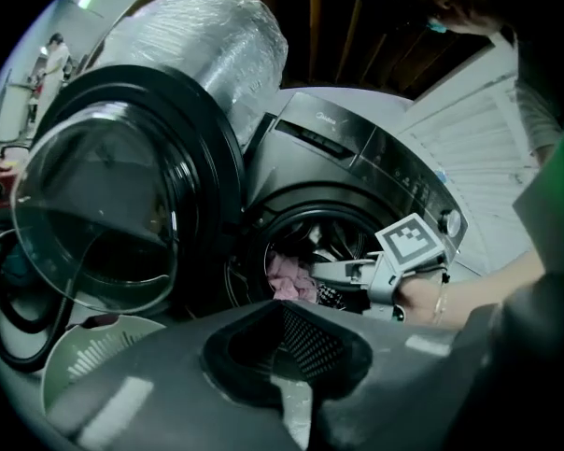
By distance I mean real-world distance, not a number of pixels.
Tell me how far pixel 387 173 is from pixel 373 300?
24.4 cm

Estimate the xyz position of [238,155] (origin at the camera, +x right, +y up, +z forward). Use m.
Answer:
(-0.073, 0.120, 0.221)

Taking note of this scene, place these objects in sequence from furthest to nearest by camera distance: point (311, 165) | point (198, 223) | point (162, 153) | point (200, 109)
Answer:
point (311, 165)
point (198, 223)
point (200, 109)
point (162, 153)

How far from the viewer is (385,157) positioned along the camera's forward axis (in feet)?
0.788

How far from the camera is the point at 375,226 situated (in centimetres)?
27.5

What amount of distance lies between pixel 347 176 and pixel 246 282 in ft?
1.174

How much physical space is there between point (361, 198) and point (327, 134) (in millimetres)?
151

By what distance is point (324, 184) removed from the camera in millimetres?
277

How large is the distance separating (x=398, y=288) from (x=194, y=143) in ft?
1.069

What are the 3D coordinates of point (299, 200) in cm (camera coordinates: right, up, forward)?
(3.7, 5.4, 29.8)

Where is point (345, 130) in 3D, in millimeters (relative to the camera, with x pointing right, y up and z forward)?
(135, 201, 253)

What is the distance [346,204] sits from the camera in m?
0.281

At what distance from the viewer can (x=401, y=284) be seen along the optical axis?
13.2 centimetres

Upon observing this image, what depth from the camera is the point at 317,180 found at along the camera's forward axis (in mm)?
275

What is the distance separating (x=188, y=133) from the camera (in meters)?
0.153

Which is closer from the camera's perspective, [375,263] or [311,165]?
[375,263]

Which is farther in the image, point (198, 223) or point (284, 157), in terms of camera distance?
point (284, 157)

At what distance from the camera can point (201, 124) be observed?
158 mm

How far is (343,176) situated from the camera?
264 mm

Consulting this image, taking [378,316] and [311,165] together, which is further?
[311,165]

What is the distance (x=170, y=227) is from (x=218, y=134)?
0.147 m

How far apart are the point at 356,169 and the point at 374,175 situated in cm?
4.0

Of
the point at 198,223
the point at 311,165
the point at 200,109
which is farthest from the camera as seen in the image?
the point at 311,165
